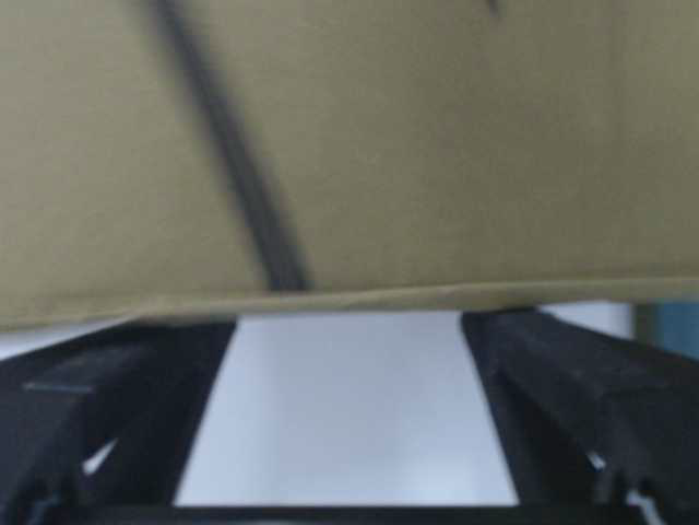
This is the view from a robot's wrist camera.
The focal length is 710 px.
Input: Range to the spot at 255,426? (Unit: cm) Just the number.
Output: 27.2
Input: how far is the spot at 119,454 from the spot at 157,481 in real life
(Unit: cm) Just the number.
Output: 0.9
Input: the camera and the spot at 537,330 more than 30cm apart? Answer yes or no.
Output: No
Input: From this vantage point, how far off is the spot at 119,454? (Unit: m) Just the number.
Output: 0.121
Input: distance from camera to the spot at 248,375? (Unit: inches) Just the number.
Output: 10.7
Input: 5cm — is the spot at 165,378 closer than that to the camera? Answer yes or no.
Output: No
